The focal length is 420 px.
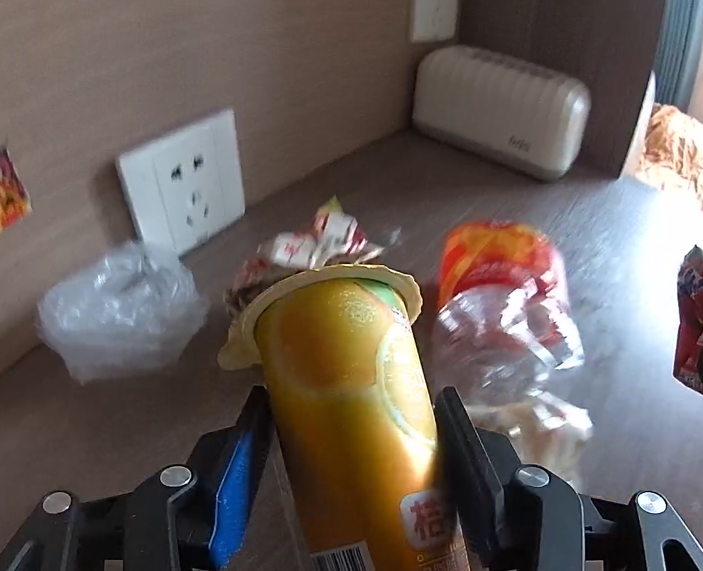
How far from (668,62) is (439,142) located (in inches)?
82.87

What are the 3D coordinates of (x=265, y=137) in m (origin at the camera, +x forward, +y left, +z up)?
(0.287, 0.063, 0.109)

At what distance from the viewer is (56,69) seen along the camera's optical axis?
5.82 inches

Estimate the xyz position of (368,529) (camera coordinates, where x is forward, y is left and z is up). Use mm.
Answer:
(78, -4, -52)

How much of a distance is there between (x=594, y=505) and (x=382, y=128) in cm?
38.4

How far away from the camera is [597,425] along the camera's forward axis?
0.178m

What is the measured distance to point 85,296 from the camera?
168 millimetres

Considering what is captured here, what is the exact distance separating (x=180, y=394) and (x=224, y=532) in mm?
136

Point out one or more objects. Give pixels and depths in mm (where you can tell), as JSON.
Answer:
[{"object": "pale wrapper", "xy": [543, 428], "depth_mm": 137}, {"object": "red label", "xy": [503, 293], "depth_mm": 181}, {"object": "orange drink cup", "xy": [356, 435], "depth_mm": 88}, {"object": "cream ribbed box", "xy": [503, 119], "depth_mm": 344}, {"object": "crumpled snack wrapper", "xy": [308, 254], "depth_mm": 187}, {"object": "clear plastic bag", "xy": [120, 313]}]

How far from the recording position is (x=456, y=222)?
0.301 metres

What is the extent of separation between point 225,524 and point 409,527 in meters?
0.039

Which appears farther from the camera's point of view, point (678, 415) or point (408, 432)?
point (678, 415)

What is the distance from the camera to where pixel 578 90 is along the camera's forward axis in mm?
319

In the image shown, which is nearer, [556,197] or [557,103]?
[557,103]

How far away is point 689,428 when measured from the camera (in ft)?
0.555

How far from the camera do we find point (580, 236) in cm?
29.6

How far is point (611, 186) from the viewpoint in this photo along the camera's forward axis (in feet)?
1.201

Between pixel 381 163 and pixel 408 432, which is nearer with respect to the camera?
pixel 408 432
